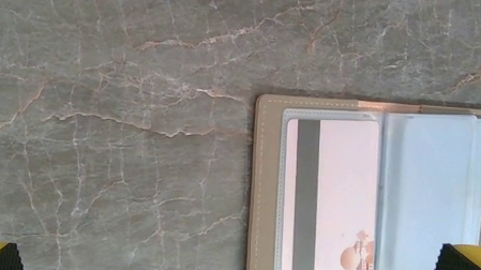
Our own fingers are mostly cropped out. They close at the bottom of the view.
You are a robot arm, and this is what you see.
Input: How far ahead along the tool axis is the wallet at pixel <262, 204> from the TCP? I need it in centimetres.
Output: 10.2
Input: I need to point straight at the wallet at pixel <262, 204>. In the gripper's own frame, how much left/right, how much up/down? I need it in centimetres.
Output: right 1.7 / down 6.4
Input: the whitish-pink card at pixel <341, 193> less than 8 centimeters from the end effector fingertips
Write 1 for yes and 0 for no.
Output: 0
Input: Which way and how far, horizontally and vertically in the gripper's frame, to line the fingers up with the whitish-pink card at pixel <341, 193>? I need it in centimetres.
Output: right 5.9 / down 6.5
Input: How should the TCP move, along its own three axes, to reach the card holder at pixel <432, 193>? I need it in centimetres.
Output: right 11.4 / down 7.4 / forward 12.4
